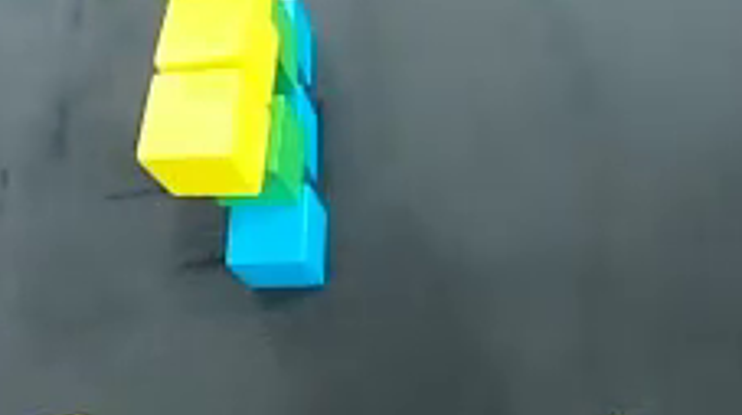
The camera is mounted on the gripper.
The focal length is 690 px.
Question: Would a 8 cm slot accommodate the yellow cube near (204, 116) widthwise?
Answer: Yes

Question: Between the blue cube near (279, 240) and the yellow cube near (204, 116), which is at greater depth? Use a full sentence.
Answer: Out of the blue cube near (279, 240) and the yellow cube near (204, 116), the one further from the camera is the blue cube.

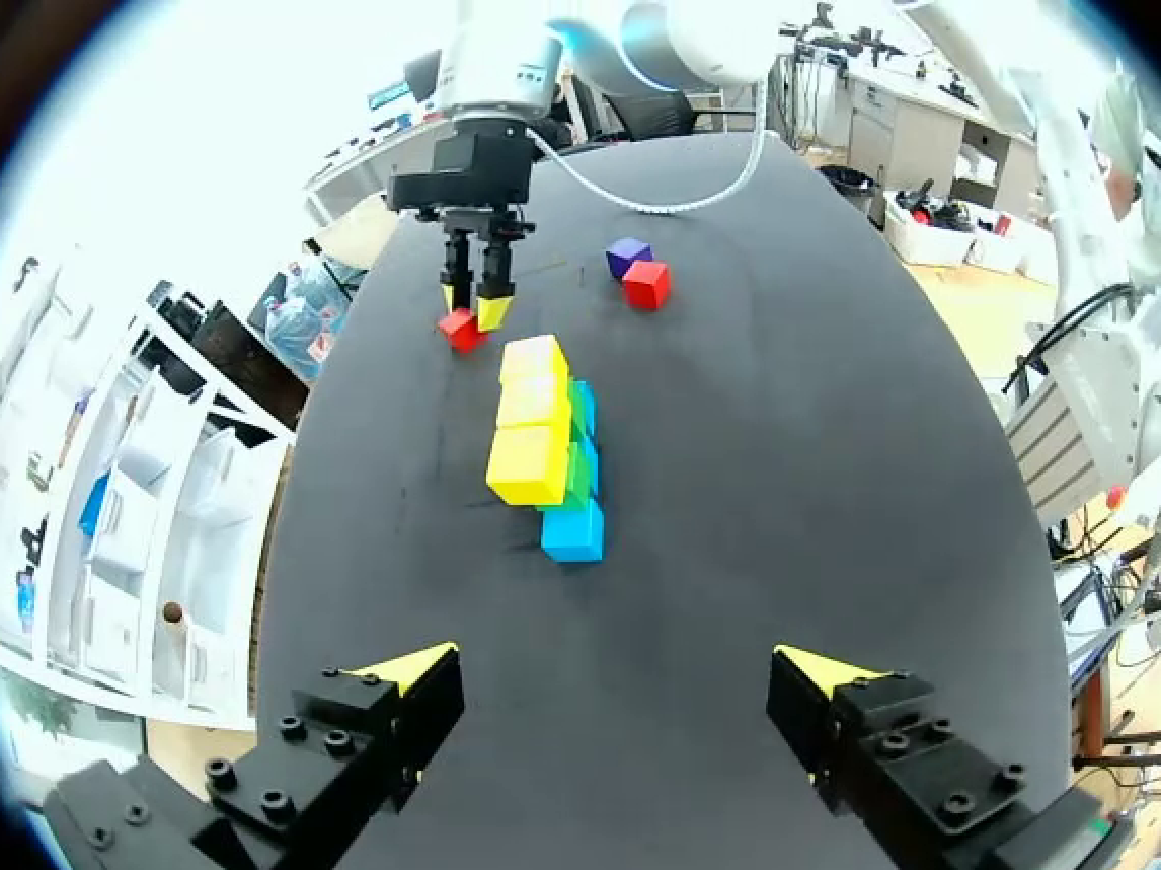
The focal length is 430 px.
Question: Between the purple cube near (623, 252) and the yellow cube near (527, 455), which is at greater depth? Use a full sentence.
Answer: Out of the purple cube near (623, 252) and the yellow cube near (527, 455), the one further from the camera is the purple cube.

